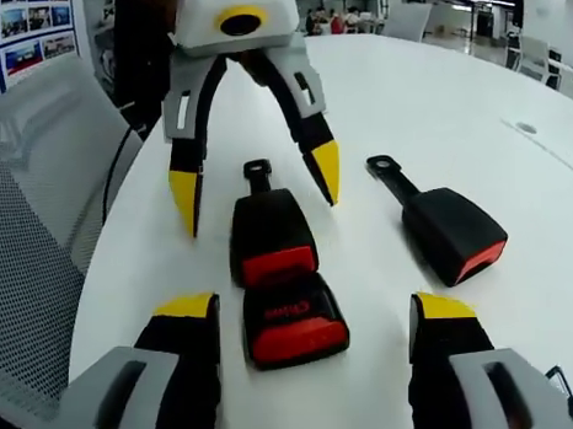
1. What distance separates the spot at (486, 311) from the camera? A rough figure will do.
Close to 12 centimetres.
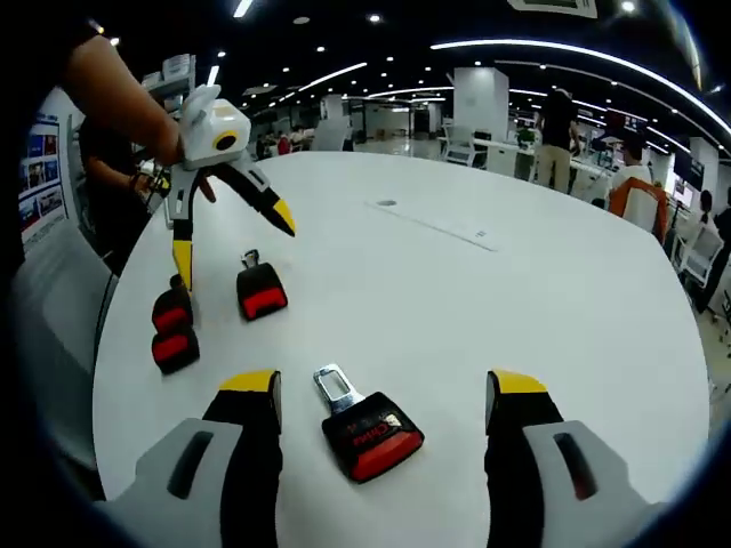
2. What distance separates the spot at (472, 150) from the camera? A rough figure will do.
Close to 244 centimetres.
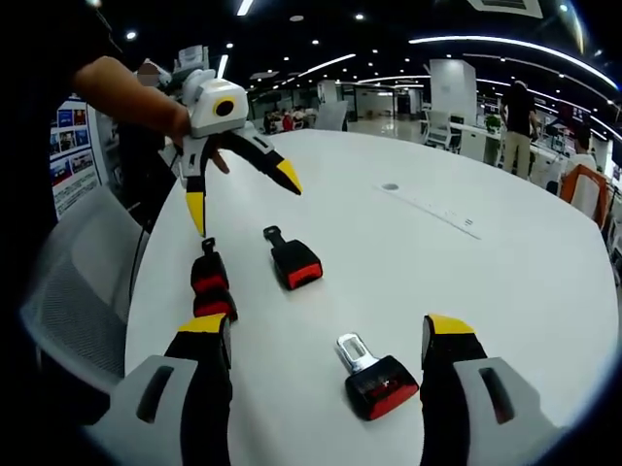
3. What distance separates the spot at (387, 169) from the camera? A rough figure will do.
Close to 60 centimetres.
